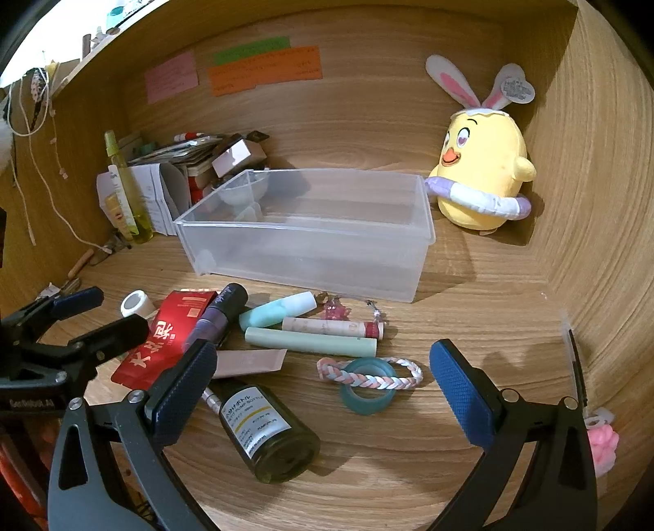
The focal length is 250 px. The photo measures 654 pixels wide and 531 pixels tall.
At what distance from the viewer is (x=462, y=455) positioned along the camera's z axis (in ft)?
0.375

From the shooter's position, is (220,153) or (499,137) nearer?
(499,137)

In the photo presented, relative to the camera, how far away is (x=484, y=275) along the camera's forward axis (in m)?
0.245

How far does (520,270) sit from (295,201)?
32.9cm

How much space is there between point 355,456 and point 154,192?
42.8 cm

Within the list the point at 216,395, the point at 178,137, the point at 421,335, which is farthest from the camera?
the point at 178,137

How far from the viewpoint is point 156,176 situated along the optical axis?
0.305 meters

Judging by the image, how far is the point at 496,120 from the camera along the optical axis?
216 millimetres

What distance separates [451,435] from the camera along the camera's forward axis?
128 mm

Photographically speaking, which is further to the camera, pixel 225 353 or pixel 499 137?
pixel 499 137

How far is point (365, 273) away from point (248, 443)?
165 mm

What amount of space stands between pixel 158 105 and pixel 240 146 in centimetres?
27.2

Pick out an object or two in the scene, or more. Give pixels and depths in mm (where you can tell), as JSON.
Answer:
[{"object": "yellow plush chick", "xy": [482, 176], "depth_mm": 238}, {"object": "red packet", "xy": [164, 339], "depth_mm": 179}, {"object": "purple bottle", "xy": [217, 319], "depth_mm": 190}, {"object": "clear plastic bin", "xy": [311, 237]}, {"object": "teal tape ring", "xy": [368, 406]}, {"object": "dark pump bottle", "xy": [270, 437], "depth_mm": 99}]

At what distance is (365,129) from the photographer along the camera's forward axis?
1.220ft

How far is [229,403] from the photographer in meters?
0.124

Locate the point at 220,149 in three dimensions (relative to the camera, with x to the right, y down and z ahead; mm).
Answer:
(-165, -197, 351)

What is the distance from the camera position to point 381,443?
13.3cm

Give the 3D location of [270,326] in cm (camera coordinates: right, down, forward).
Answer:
(-4.6, 4.9, 21.9)
